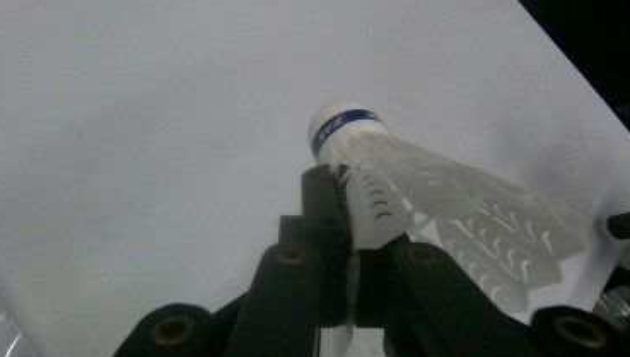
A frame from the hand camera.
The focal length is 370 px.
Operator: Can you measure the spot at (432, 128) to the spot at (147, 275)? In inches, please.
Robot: Looks like 10.4 in.
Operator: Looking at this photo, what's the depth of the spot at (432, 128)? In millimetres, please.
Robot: That's 344 mm.
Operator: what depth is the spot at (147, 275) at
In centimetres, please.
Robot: Approximately 21.8 cm.
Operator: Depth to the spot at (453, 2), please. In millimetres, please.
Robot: Its depth is about 416 mm.
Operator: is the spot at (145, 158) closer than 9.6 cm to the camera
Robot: no
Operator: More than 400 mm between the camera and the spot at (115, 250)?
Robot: no
